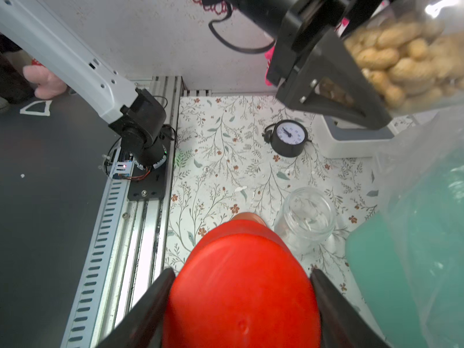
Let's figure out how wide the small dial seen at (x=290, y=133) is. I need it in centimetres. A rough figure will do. 7 cm
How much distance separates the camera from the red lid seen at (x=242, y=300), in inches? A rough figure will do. About 3 in from the camera.
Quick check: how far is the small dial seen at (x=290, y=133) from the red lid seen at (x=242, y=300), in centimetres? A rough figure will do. It comes to 45 cm.
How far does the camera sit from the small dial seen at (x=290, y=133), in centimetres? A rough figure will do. Maybe 49 cm.
